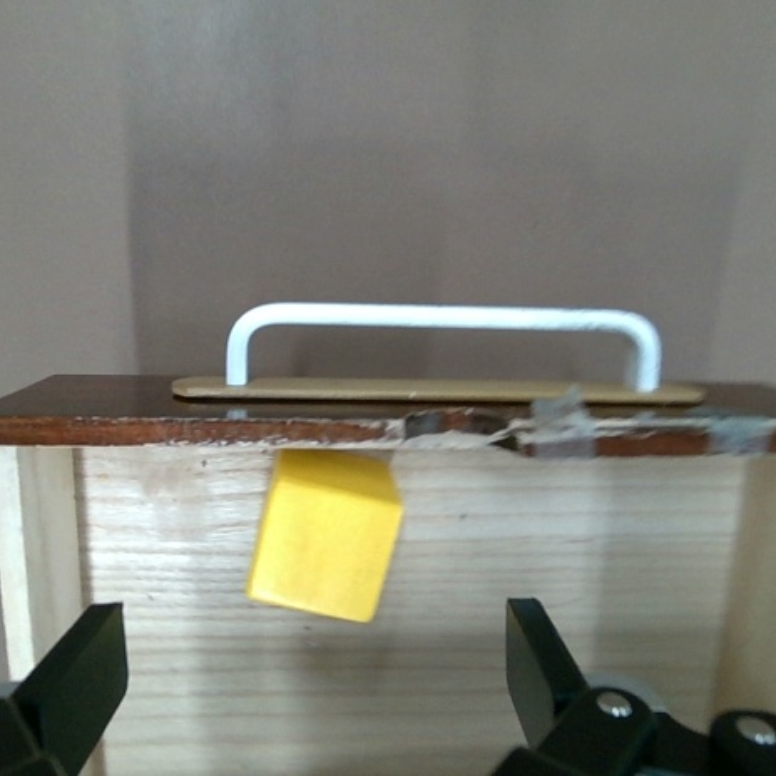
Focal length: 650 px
What's the planar correction from the current tool axis to the yellow block? Measure in mm.
right by 2 millimeters, then up by 5 millimeters
How much lateral travel brings the tool tip in line with the white handle? Measure in mm.
right by 7 millimeters
Based on the hand-eye camera, up or down to aim at the white handle?
(A) up
(B) down
A
